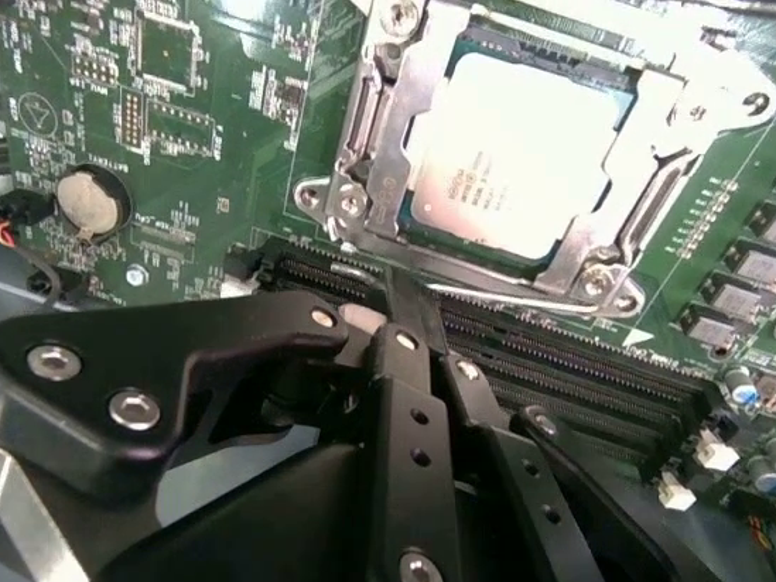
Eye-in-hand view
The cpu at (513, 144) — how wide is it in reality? around 4.9 cm
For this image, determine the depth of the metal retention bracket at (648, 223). around 14.2 cm
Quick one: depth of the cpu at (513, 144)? around 13.5 cm
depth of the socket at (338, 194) around 15.3 cm
